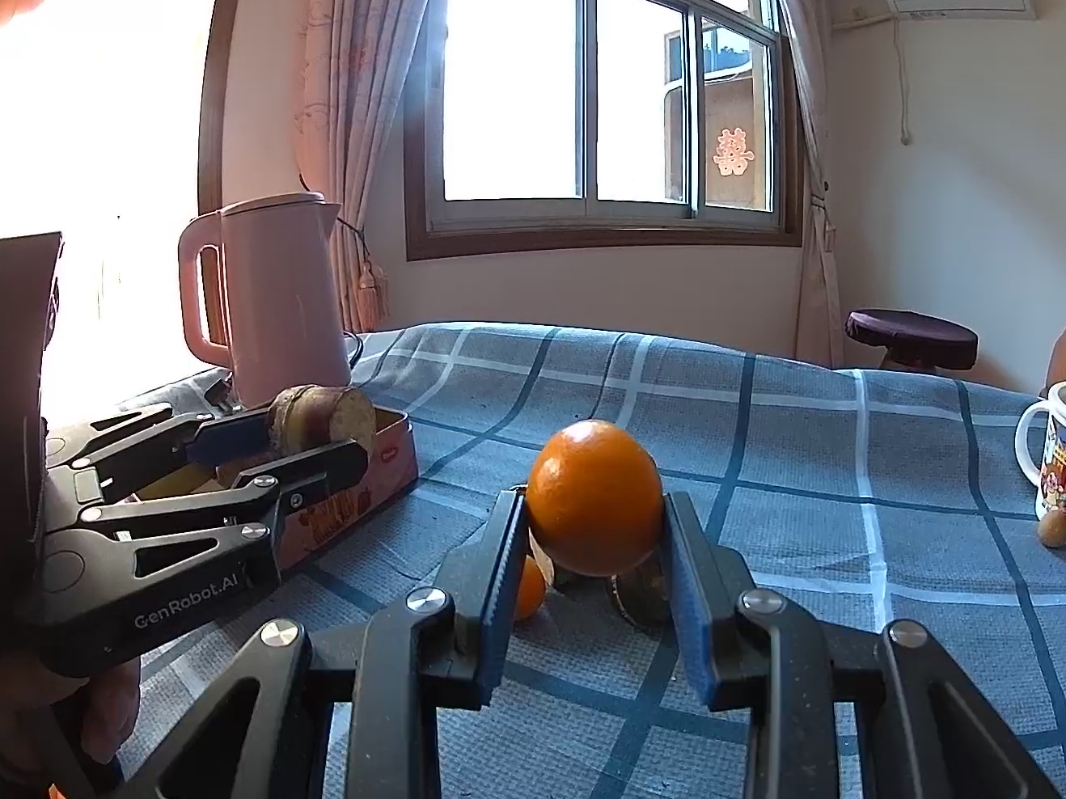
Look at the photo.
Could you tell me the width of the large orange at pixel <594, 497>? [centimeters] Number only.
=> 3.2
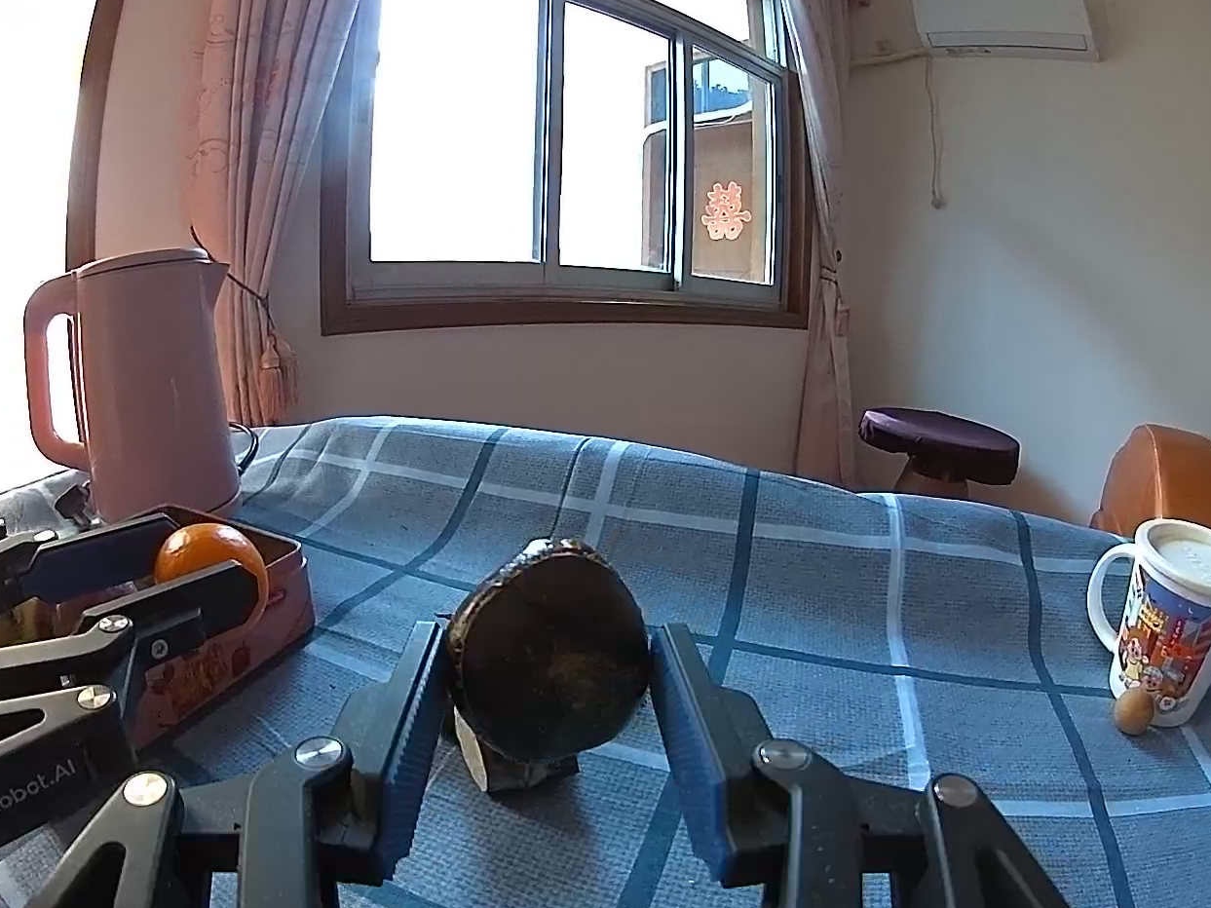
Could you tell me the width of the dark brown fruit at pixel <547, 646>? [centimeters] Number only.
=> 4.1
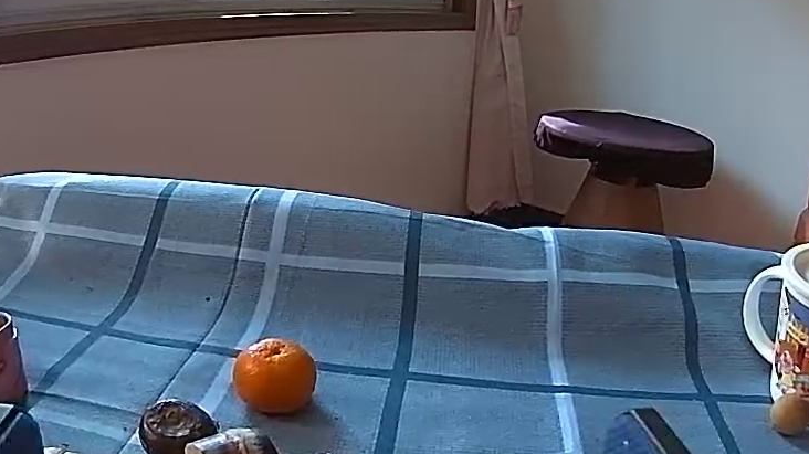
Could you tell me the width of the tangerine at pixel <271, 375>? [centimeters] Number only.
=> 4.8
